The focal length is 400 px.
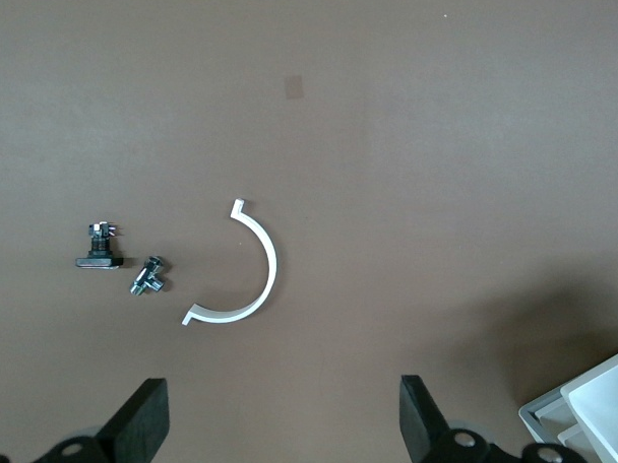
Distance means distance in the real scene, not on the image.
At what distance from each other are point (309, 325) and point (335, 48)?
1.249 ft

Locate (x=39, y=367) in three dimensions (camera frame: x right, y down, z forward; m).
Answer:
(-0.407, 0.205, 0.588)

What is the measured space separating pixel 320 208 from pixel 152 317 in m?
0.291

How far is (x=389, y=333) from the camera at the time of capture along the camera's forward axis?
1.857 ft

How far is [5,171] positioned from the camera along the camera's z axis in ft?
1.803

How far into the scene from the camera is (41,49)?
20.71 inches

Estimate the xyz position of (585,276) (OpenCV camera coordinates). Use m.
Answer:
(0.390, 0.064, 0.547)

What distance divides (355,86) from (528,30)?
0.763ft

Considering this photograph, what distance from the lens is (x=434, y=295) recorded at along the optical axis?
0.557 meters

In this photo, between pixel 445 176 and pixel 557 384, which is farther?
pixel 557 384

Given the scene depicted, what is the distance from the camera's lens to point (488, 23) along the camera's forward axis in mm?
507

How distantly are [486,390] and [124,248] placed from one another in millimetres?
566

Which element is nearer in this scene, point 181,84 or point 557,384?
point 181,84

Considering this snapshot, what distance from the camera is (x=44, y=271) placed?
56.7cm

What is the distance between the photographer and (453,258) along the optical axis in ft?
1.801

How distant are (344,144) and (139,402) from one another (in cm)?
45.1

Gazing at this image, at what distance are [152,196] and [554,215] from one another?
1.824 ft

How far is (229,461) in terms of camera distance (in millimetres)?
600

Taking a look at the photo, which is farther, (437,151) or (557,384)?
(557,384)

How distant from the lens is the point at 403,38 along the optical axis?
1.680 feet

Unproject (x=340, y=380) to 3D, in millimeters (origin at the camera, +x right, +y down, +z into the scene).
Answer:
(46, 220, 578)
